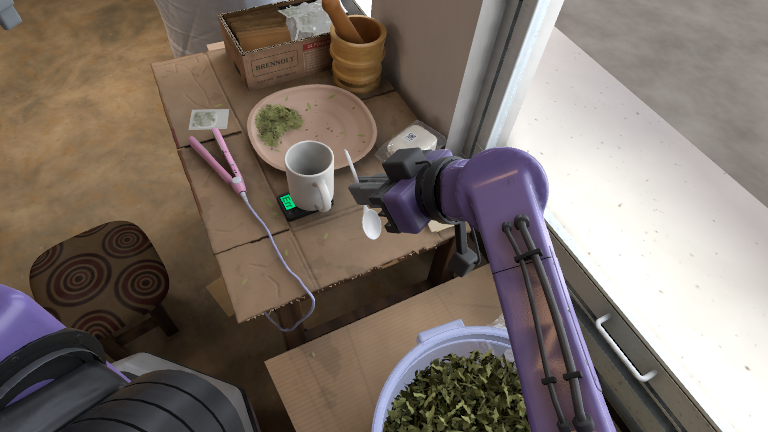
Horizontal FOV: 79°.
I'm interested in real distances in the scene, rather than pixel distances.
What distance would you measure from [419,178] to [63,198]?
125.4cm

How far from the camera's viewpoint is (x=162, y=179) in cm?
137.1

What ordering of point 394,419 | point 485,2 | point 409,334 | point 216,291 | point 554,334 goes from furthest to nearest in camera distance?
point 216,291 → point 409,334 → point 485,2 → point 394,419 → point 554,334

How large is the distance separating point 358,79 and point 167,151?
766 millimetres

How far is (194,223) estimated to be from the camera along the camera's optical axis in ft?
4.232

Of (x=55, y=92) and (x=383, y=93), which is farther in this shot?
(x=55, y=92)

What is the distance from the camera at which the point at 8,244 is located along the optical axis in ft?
3.966

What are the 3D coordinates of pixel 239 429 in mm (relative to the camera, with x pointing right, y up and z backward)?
(-92, -135, -295)

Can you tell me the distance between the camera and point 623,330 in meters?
0.733

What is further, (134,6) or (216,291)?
(134,6)

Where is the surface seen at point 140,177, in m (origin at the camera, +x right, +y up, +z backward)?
(-0.716, 0.113, -1.370)

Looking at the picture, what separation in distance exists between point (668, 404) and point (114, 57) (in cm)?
191.1

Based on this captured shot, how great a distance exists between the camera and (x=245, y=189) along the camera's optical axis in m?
0.827

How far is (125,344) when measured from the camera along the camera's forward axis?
1020mm

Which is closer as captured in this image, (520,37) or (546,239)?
(546,239)

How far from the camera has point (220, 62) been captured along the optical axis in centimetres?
105.2

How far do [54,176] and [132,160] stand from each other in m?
0.210

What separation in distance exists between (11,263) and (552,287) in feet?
4.446

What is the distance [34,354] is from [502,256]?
32.0 cm

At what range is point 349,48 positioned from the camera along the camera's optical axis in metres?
0.924

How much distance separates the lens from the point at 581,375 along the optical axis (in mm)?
310

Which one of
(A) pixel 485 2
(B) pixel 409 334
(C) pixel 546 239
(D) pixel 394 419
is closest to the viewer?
(C) pixel 546 239

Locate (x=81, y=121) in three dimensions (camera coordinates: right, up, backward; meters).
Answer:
(-0.964, 0.301, -1.483)
